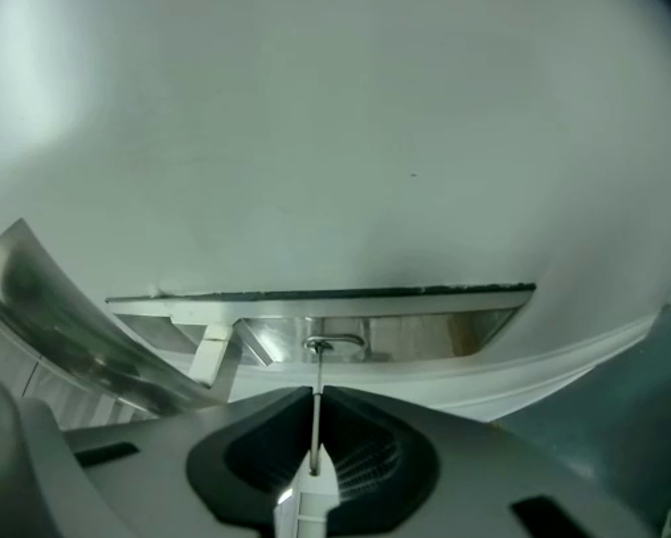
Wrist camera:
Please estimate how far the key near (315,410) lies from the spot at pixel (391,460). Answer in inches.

Roughly 2.0 in in a straight line.

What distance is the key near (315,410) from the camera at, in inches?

I'd estimate 3.6 in.

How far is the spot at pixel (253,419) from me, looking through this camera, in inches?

2.4 in, roughly.

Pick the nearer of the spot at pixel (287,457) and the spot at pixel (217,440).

It looks like the spot at pixel (217,440) is nearer.

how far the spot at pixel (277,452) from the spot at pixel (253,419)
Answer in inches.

0.9 in

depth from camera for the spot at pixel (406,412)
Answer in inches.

Roughly 2.6 in from the viewpoint.

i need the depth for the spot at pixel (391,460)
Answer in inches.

Somewhere near 2.0 in.

